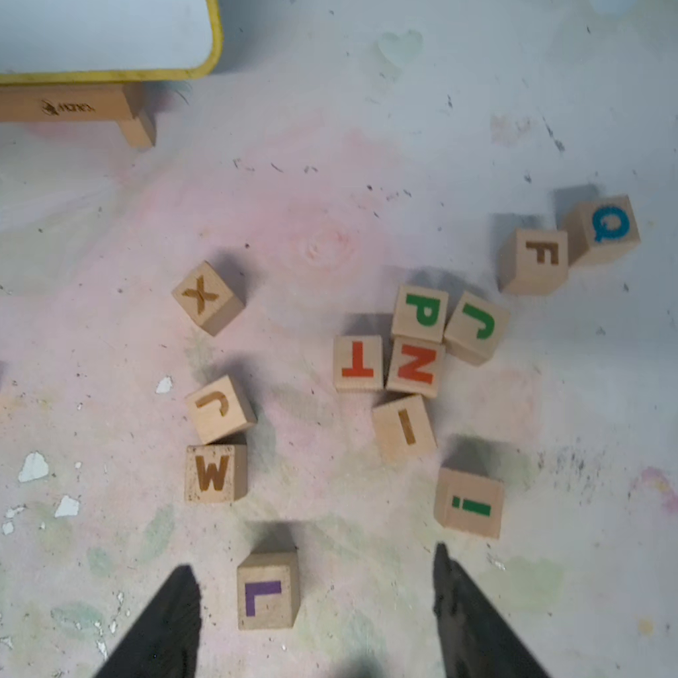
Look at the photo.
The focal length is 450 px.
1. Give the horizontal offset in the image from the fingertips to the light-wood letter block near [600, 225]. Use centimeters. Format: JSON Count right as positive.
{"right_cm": 17.6}
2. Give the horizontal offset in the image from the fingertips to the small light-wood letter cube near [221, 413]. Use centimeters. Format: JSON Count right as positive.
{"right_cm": -5.0}
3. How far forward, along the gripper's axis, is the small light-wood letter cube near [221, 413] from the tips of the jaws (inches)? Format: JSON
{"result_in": 6.0}
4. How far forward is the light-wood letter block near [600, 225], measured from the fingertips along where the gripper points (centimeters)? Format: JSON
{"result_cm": 20.3}
